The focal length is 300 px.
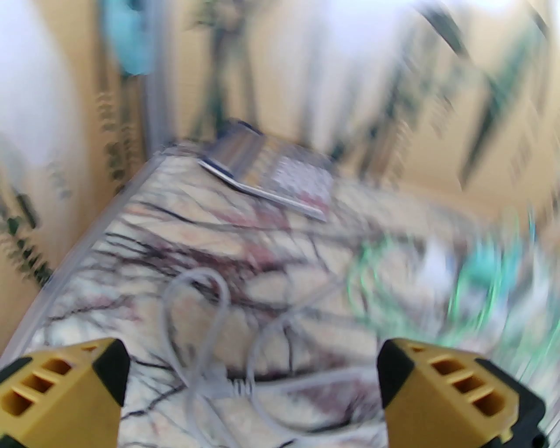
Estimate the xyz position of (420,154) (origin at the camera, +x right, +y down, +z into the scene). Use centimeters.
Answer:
(25.8, -9.5, 39.2)

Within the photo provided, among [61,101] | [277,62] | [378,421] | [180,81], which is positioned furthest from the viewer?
[180,81]

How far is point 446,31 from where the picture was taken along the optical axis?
257 mm

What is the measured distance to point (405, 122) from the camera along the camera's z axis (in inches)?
14.54

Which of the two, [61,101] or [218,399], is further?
[61,101]

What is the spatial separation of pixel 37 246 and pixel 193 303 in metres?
0.208

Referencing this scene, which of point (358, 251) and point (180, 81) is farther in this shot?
point (180, 81)

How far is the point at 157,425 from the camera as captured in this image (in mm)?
169

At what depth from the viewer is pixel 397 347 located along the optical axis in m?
0.080

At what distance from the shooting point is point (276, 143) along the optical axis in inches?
16.58

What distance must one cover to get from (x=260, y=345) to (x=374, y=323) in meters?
0.111

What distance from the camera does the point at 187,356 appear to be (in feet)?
0.708

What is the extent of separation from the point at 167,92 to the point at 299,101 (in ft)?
0.709

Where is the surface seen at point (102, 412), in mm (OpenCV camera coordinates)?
(-48, 62, 65)

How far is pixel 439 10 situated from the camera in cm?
24.0

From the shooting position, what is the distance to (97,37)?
0.882ft

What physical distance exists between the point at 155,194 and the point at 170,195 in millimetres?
20

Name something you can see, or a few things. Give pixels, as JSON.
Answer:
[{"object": "white cable", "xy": [196, 306]}]
